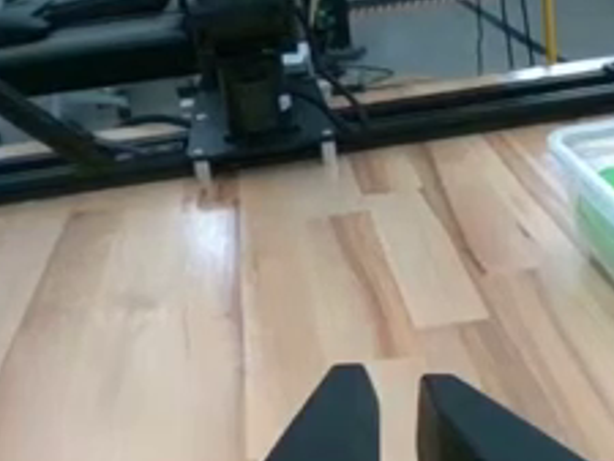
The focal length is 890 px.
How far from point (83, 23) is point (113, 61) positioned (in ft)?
0.335

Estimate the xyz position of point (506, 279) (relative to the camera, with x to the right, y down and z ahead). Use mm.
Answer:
(117, 29, 522)

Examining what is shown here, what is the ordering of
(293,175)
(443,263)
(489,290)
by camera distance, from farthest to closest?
(293,175) > (443,263) > (489,290)

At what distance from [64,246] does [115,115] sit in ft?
1.338

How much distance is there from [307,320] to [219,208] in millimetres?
200

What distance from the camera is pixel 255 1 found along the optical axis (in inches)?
28.19

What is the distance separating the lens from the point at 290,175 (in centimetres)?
73.4

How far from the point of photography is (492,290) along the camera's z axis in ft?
1.674

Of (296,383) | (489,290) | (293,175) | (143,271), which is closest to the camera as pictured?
(296,383)

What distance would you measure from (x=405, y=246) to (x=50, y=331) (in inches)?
9.02

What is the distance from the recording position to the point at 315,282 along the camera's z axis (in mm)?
550

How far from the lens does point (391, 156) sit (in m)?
0.745

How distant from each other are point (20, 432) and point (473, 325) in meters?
0.241

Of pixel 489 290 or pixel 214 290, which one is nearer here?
pixel 489 290

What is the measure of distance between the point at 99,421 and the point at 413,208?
288 millimetres

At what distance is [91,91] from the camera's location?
109.7 centimetres

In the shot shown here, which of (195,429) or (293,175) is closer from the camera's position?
(195,429)

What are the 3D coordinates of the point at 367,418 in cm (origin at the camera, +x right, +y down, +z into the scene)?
(0.6, 2.0, 9.3)

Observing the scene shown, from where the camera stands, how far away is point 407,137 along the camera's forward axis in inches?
30.36

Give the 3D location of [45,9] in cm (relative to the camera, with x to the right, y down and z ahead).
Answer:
(-33.8, -28.4, 114.6)

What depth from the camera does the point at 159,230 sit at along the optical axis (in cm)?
65.7

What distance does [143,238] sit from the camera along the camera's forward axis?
651 millimetres
